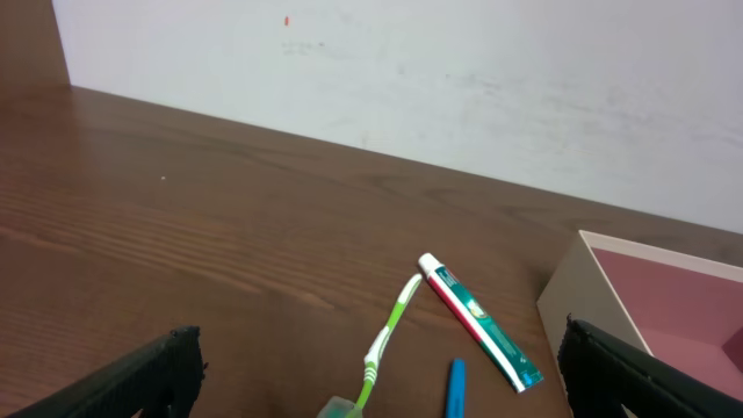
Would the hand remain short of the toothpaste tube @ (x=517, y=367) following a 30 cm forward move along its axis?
nope
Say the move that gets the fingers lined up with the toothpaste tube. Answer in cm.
right: 11.1, down: 16.6
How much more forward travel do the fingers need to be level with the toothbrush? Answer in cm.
12.9
